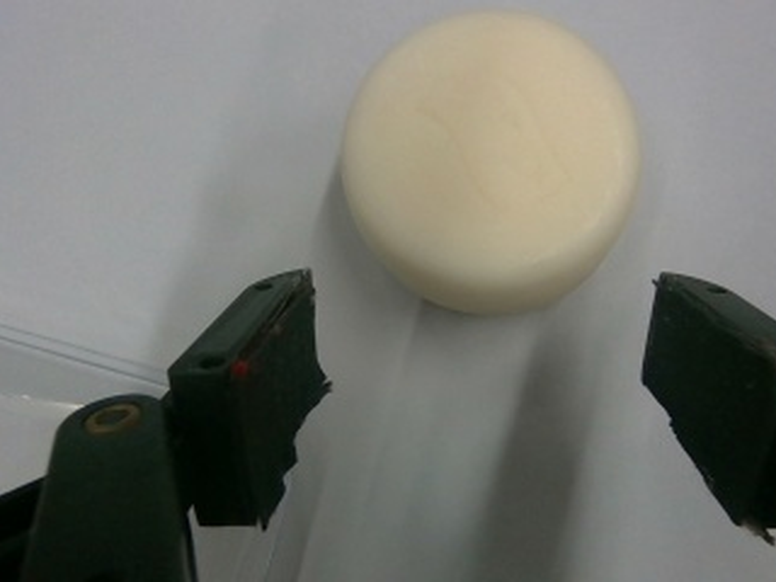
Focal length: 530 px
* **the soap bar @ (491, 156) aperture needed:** 0.06 meters
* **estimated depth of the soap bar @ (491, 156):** 0.11 meters
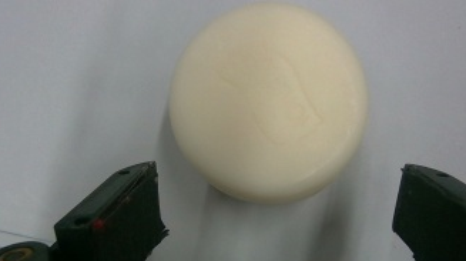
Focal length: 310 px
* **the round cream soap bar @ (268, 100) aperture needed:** 0.06 meters
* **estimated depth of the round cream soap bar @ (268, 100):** 0.10 meters
